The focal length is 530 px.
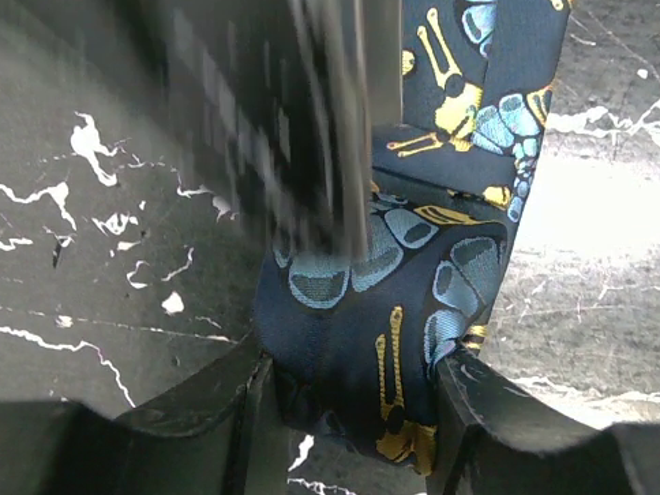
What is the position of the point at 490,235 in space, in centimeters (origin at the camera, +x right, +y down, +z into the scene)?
(3.6, -0.3, 11.6)

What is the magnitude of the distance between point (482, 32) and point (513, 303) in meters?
0.08

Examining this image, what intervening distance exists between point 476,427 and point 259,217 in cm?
4.2

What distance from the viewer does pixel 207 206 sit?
0.16 metres

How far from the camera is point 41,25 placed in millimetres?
63

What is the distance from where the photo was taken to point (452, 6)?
0.472 ft

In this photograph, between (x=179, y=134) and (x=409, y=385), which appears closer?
(x=179, y=134)

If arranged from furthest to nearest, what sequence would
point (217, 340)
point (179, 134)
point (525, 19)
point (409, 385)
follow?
point (217, 340) > point (525, 19) > point (409, 385) > point (179, 134)

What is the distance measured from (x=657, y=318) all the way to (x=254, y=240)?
120mm

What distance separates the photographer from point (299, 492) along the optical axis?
8.1cm

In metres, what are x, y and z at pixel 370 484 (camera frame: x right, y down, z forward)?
(0.012, 0.072, 0.159)

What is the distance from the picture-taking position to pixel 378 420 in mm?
103

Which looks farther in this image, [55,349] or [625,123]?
[55,349]

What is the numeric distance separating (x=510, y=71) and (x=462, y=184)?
0.113 ft

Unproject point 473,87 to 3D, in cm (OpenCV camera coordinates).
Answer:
(3.9, -4.4, 14.3)

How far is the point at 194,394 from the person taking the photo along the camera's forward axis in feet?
0.28

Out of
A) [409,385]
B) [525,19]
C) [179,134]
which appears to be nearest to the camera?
[179,134]

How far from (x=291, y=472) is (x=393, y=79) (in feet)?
0.25

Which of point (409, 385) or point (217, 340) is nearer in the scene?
point (409, 385)

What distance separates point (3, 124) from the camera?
0.17m

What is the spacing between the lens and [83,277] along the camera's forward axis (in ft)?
0.56

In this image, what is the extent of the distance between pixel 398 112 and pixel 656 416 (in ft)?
0.38

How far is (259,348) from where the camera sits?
108mm
